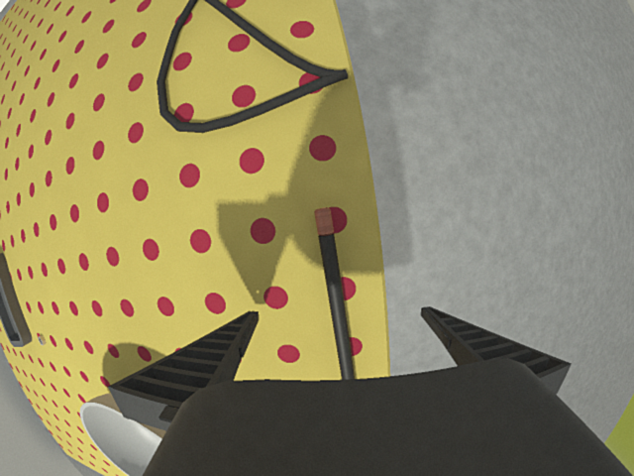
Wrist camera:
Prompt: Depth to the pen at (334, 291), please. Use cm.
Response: 12.9 cm

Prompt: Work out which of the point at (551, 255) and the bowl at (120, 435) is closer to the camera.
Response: the bowl at (120, 435)

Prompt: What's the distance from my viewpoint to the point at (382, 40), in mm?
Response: 927 mm

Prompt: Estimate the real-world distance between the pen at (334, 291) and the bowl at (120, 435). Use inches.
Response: 9.5 in

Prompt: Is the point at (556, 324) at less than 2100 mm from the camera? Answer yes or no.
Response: yes

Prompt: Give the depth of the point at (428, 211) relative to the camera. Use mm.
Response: 1044 mm

